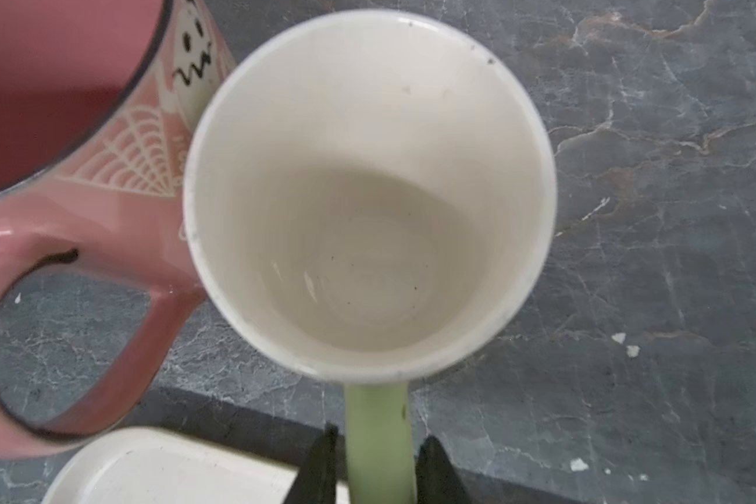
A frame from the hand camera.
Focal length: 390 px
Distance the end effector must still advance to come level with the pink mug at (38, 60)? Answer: Around 0.07 meters forward.
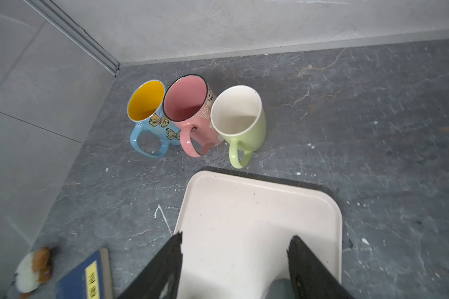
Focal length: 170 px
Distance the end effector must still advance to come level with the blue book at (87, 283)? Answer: Around 0.13 meters forward.
